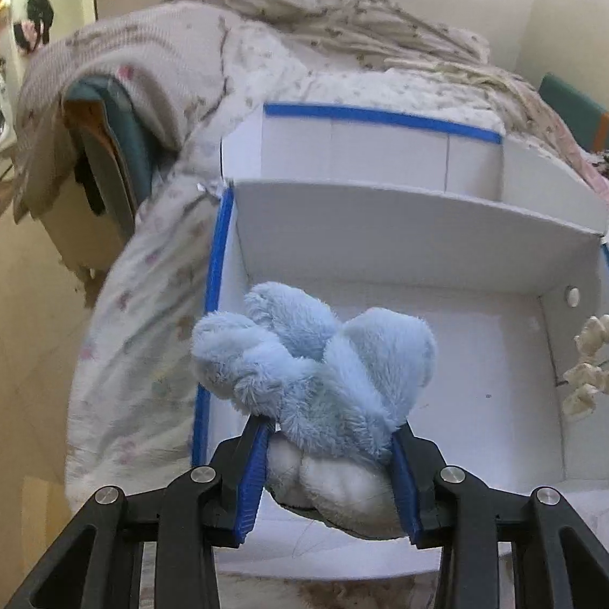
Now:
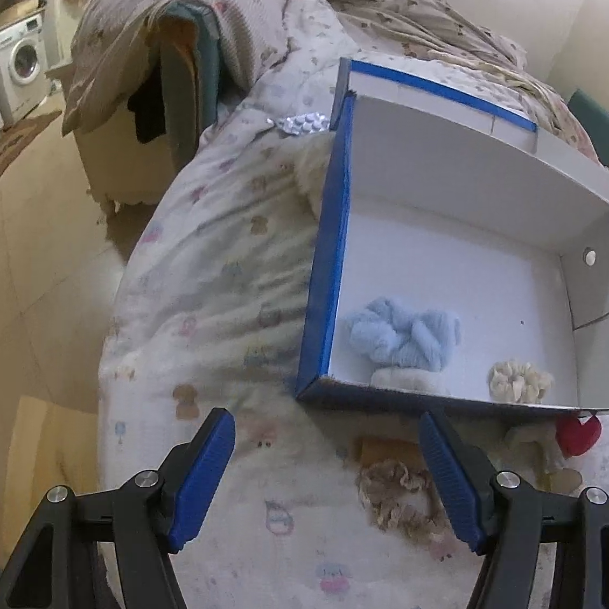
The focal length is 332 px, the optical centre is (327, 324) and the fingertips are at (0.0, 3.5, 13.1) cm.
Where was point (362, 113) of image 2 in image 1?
[246, 202]
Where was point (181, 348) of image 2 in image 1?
[123, 476]
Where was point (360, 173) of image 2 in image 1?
[268, 253]
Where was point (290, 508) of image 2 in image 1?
out of view
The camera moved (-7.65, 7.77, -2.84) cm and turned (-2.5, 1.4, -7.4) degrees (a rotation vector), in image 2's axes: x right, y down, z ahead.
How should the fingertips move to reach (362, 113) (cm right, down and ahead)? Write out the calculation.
Match in image 1: (246, 202)
Lens distortion: too large to triangulate
Estimated depth ~ 23.8 cm
Right of the camera ~ 3.0 cm
Down from the camera ~ -17.8 cm
From the fingertips = (right, down, depth) - fingertips = (3.0, -17.8, 23.8) - (0.0, 3.5, 13.1) = (3.0, -21.3, 10.7) cm
Would closing now pinch that exact spot? no
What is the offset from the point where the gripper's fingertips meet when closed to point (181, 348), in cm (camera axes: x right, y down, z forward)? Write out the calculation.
Match in image 1: (123, 476)
Lens distortion: too large to triangulate
Estimated depth ~ 25.6 cm
Right of the camera ~ -12.1 cm
Down from the camera ~ 2.0 cm
From the fingertips = (right, down, depth) - fingertips = (-12.1, 2.0, 25.6) - (0.0, 3.5, 13.1) = (-12.1, -1.5, 12.5) cm
Would closing now pinch that exact spot? no
